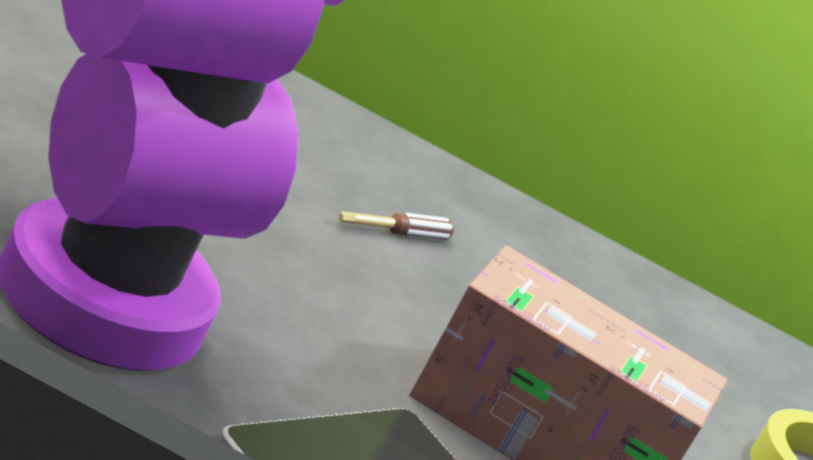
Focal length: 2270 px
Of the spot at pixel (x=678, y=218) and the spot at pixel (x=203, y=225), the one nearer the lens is the spot at pixel (x=203, y=225).
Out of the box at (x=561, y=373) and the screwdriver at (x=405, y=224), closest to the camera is the box.
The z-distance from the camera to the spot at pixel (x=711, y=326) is one hundred sixty-three centimetres.
